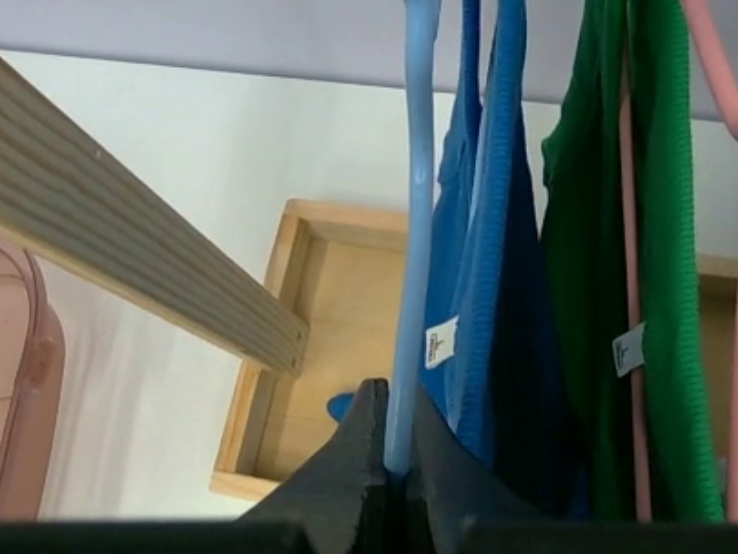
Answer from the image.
range to pixel [194, 318]	15.0 inches
pixel [57, 277] depth estimate	25.8 inches
pixel [638, 480] depth from viewpoint	7.8 inches
pixel [369, 73] or pixel [593, 75] farther away	pixel [369, 73]
farther from viewpoint pixel [365, 520] vs pixel [285, 92]	pixel [285, 92]
pixel [638, 480] to pixel [593, 75] dist	5.4 inches
point-to-point distance pixel [369, 73]–pixel [285, 92]	3.3 inches
3D dist pixel [194, 318] to pixel [365, 520]	12.4 inches
